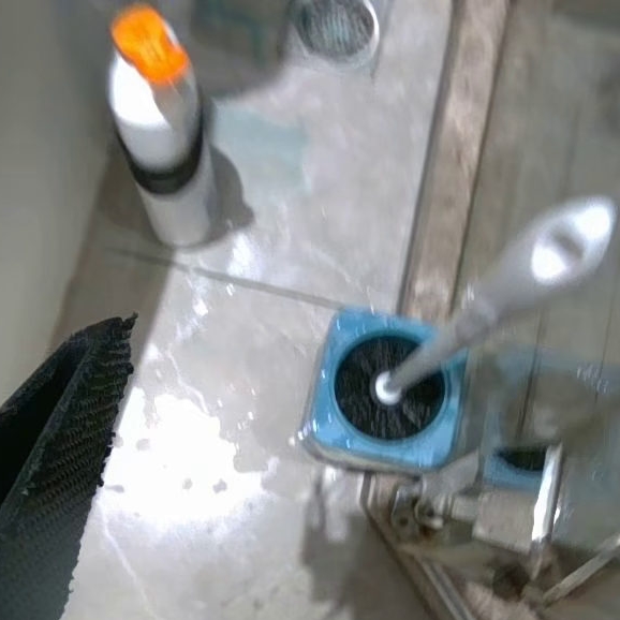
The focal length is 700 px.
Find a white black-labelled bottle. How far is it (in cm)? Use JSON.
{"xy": [156, 100], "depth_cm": 43.0}
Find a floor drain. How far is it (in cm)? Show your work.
Pixel: (341, 35)
Endpoints: (298, 32), (378, 32)
Apparent size = 378 - 298 = 80 px
True size ≈ 8.2 cm
Depth = focal length * true size / apparent size = 700 * 8.2 / 80 = 71.7 cm
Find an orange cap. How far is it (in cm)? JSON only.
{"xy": [146, 44], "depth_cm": 40.2}
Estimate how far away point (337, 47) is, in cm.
70.5
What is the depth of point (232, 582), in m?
0.64
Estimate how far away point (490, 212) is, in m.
0.65
